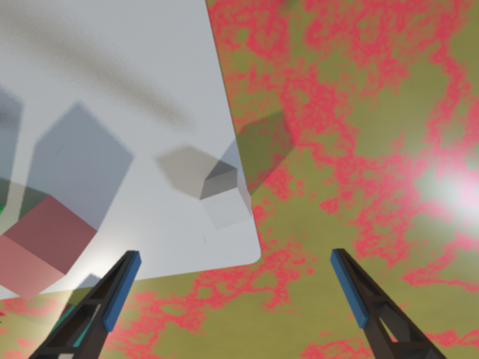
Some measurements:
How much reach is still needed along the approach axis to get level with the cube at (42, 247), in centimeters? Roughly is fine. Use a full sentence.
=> In the pointing direction, the distance still to close between the jaws and the cube at (42, 247) is 3 cm.
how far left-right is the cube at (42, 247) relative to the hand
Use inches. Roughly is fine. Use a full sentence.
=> The lateral move that lines the hand up with the cube at (42, 247) is 5 in left.
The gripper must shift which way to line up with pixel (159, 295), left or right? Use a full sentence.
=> With the gripper as reference, pixel (159, 295) sits to the left.
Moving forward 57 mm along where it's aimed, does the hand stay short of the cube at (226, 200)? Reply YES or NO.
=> NO
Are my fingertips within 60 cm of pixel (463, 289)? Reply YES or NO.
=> YES
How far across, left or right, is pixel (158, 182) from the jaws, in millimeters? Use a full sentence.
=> The side offset from the fingertips to pixel (158, 182) works out to 54 mm left.
